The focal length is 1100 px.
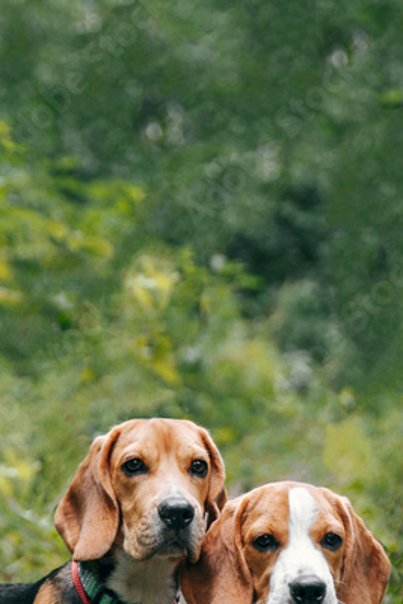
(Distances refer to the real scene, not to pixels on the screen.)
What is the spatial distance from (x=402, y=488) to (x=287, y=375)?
7.30 metres

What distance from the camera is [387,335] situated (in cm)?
1356

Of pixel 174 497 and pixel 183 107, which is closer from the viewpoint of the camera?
pixel 174 497

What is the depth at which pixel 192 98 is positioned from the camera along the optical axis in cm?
1685

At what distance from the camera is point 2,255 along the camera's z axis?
866 centimetres

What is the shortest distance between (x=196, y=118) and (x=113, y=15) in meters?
2.03

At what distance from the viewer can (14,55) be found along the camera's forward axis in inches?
668

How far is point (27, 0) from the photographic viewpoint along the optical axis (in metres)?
17.3

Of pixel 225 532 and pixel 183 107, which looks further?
pixel 183 107

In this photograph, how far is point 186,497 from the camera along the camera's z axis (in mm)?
3535

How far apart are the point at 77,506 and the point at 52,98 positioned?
43.8ft

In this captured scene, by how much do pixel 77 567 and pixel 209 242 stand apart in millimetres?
11333

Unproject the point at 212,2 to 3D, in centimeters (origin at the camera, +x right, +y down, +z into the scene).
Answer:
(16, -470, 1779)

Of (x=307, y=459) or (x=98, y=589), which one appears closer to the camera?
(x=98, y=589)

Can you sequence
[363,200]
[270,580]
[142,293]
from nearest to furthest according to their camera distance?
[270,580], [142,293], [363,200]

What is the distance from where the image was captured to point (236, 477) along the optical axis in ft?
32.5

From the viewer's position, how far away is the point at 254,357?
1344cm

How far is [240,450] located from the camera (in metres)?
10.6

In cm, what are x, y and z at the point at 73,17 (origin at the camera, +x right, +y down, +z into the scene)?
(-197, -432, 1715)

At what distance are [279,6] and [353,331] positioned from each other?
6252 millimetres

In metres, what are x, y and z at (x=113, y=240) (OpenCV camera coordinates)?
(-0.92, -0.64, 11.65)

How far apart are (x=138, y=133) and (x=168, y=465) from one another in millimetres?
13469

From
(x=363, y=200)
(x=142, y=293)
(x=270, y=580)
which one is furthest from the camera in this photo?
(x=363, y=200)
